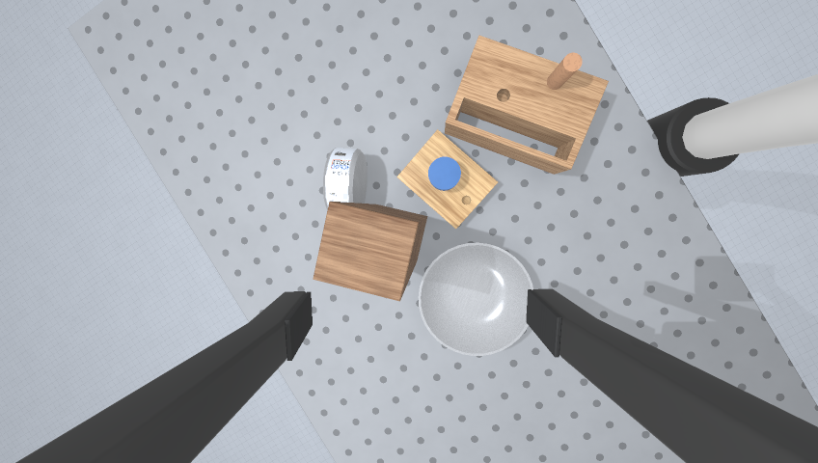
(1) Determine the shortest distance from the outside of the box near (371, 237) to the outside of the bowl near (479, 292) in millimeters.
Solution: 15 mm
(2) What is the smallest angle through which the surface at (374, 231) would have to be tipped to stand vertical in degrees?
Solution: 90°
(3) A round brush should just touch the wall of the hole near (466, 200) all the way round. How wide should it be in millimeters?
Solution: 12 mm
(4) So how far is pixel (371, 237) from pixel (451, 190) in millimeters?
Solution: 206 mm
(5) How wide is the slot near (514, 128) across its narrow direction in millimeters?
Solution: 27 mm
